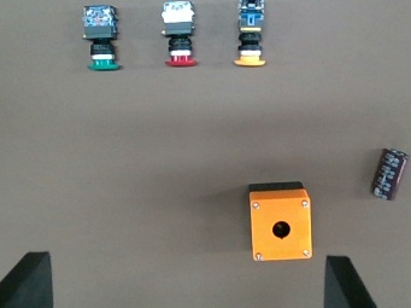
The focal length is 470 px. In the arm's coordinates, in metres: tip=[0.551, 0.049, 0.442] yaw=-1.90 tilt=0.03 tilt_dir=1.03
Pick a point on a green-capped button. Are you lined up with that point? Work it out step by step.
Green-capped button: at (100, 35)
Spot straight below the gripper: (222, 105)
Gap right in the image ≈ -0.147 m
Gap up in the image ≈ 0.091 m
Image right, in the arm's axes = (cos(yaw), sin(yaw)) = (cos(-1.90), sin(-1.90)) = (-0.323, -0.946)
Image up, in the arm's axes = (-sin(yaw), cos(yaw)) = (0.946, -0.323)
Move = gap right * image right + gap up * image up = -0.147 * (-0.323, -0.946) + 0.091 * (0.946, -0.323) = (0.134, 0.110) m
New position = tip + move = (0.551, 0.049) + (0.134, 0.110) = (0.685, 0.159) m
Length of the move = sqrt(0.134^2 + 0.110^2) = 0.173 m
Lined up (within 0.02 m)? 0.173 >= 0.02, so no
